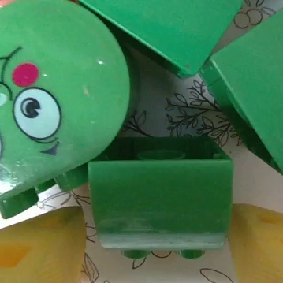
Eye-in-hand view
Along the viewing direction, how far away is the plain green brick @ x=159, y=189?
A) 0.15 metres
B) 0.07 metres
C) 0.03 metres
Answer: B)
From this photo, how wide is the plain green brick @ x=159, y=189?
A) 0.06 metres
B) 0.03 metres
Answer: B)
